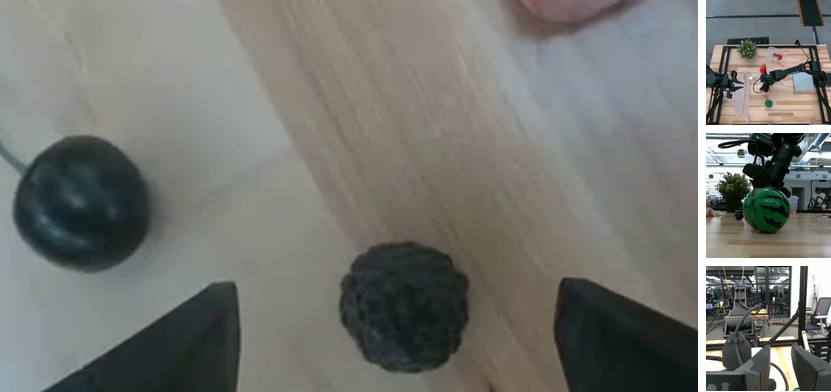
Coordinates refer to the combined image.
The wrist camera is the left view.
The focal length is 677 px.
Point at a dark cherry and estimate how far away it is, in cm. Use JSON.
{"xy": [84, 201], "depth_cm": 12.4}
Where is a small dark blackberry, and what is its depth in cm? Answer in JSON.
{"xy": [405, 307], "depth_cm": 11.7}
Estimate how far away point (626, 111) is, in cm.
12.1
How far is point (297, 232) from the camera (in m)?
0.133
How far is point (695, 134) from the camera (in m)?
0.119
